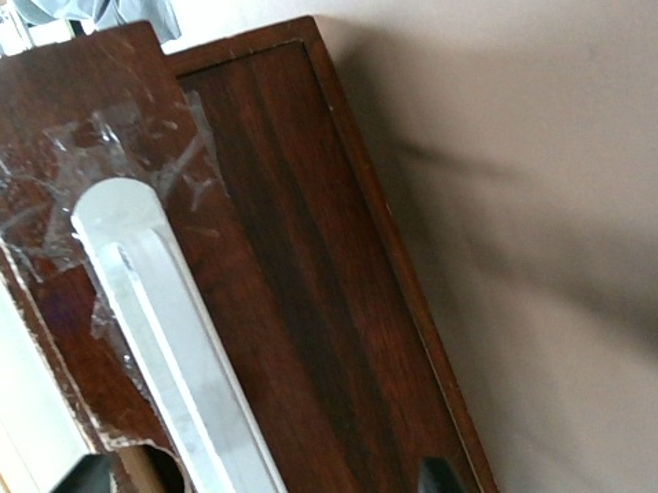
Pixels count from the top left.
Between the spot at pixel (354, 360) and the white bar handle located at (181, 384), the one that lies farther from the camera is the spot at pixel (354, 360).
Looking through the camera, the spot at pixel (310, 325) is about 12.3 in away.
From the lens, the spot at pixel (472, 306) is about 11.9 in away.
